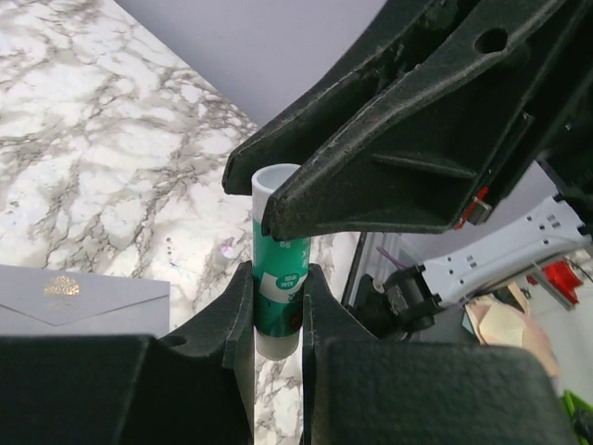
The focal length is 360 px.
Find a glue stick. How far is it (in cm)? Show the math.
Pixel: (281, 261)
Endpoints: (253, 262), (307, 261)
Size in pixels = √((307 − 253)² + (262 − 261)²) = 54 px
Real size ≈ 1.7 cm
Depth = focal length × real size ÷ size in pixels = 360 × 1.7 ÷ 54 = 11.3 cm
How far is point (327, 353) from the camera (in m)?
0.032
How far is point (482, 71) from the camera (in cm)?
10.2
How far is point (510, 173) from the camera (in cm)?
13.5
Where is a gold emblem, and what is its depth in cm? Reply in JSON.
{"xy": [60, 286], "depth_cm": 36.7}
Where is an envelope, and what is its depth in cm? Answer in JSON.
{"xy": [44, 301], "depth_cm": 35.1}
